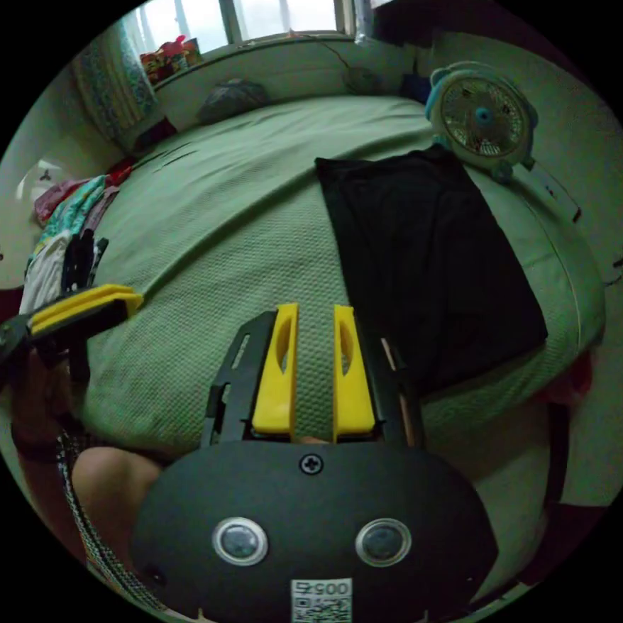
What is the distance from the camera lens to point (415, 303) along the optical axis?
0.793 ft

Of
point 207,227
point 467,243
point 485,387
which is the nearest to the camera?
point 485,387

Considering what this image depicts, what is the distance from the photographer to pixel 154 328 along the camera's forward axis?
0.295 m

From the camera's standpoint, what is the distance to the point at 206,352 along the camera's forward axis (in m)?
0.262

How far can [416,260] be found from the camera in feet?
0.884

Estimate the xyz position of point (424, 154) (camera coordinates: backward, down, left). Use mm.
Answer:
(-376, -417, -292)

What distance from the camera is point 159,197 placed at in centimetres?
47.9

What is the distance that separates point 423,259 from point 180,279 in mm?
414

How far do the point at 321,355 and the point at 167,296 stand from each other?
0.976ft

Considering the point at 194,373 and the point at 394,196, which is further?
the point at 394,196

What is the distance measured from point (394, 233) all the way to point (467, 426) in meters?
0.324

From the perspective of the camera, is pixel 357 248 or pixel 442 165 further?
pixel 442 165

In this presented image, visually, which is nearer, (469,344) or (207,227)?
(469,344)

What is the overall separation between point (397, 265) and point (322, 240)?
123 millimetres

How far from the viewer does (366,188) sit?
1.083 feet

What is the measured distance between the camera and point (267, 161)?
438mm

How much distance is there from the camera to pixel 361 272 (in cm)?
26.6

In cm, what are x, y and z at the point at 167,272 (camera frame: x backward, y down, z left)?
(-32.1, -7.5, 27.4)

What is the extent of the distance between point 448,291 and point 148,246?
24.39 inches

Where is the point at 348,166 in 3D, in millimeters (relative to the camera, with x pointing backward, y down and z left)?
(-370, -321, -79)

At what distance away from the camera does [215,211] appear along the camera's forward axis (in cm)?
38.0

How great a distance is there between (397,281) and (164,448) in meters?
0.455

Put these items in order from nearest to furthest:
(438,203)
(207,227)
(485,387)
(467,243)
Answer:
1. (485,387)
2. (467,243)
3. (438,203)
4. (207,227)
